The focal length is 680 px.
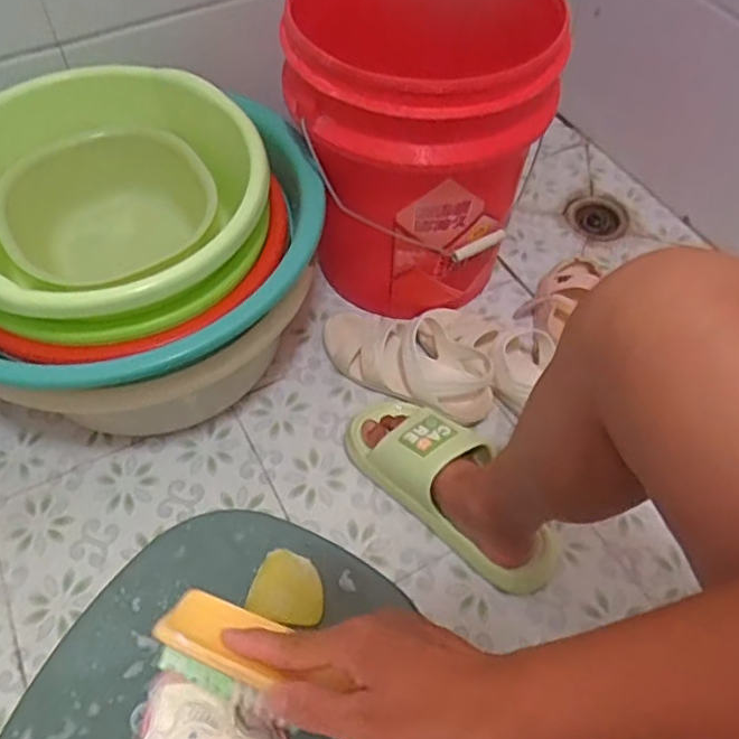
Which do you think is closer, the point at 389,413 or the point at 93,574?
the point at 93,574

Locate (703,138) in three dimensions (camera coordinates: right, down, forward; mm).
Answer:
(578, -400, 1170)

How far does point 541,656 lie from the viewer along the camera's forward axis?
0.325m

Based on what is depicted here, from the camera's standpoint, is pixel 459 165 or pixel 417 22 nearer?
pixel 459 165

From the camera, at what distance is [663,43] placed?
3.537 feet

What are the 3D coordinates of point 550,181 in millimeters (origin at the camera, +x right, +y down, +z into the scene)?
(322, -335, 1209)

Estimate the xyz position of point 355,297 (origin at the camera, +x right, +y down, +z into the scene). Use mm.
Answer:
(-20, -107, 1003)

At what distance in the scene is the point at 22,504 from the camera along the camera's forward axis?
2.665 ft

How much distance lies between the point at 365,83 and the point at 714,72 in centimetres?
65.4

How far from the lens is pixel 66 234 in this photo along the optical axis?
0.879m

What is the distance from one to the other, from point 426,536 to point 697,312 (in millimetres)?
507

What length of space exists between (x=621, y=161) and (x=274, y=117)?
78.0 cm

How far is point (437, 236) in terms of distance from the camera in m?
0.839

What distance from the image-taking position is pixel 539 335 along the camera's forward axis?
2.932 feet

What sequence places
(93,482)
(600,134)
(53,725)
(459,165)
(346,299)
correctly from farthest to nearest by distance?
(600,134), (346,299), (93,482), (459,165), (53,725)

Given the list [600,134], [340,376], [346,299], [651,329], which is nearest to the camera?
[651,329]

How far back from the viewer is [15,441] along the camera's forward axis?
859 mm

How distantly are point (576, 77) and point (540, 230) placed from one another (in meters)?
0.331

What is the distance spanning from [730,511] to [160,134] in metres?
0.753

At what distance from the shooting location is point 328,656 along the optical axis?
1.134 ft

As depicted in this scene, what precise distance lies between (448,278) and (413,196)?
0.167 metres

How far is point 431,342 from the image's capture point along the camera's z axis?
927 mm

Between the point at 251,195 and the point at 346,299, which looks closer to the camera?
the point at 251,195
